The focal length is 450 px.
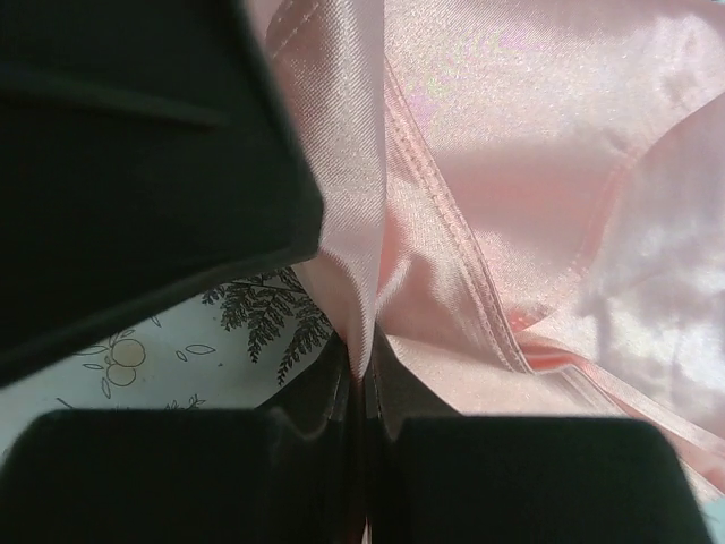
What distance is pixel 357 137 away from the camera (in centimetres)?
10.4

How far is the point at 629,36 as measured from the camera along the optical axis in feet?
0.55

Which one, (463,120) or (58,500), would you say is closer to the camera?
(58,500)

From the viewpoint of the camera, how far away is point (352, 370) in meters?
0.11

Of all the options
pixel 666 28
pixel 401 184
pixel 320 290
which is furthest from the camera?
pixel 666 28

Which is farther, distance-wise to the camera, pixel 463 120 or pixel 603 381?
pixel 603 381

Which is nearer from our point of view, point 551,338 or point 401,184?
point 401,184

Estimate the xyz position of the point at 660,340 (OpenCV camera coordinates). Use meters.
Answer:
(0.139, 0.030, 0.205)

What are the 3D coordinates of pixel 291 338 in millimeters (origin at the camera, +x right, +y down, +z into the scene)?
(-25, 22, 157)

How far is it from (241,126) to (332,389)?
0.175 ft

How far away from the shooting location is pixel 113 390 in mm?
144

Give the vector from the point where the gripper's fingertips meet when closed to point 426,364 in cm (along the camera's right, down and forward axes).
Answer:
(2.6, 1.4, 2.2)

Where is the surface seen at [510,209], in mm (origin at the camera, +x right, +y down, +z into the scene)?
(57, -26, 172)

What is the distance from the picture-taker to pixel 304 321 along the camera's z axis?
15.7 cm

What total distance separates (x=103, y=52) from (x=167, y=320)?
114mm

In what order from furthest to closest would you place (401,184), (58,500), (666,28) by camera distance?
(666,28)
(401,184)
(58,500)

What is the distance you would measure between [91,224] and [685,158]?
0.741ft

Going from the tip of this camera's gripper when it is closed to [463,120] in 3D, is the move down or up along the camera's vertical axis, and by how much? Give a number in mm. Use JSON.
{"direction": "up", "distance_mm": 74}

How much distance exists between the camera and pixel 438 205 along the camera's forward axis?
0.15 meters

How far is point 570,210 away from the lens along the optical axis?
0.18 m

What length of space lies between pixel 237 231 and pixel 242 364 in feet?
0.32

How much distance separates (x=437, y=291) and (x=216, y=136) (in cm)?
11.3

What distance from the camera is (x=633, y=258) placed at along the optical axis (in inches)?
7.62

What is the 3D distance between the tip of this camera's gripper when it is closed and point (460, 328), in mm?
41

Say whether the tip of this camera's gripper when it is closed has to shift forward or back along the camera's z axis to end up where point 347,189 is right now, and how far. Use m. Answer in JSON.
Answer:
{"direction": "back", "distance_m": 0.043}

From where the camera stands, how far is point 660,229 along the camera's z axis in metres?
0.19

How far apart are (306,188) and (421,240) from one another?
0.271 feet
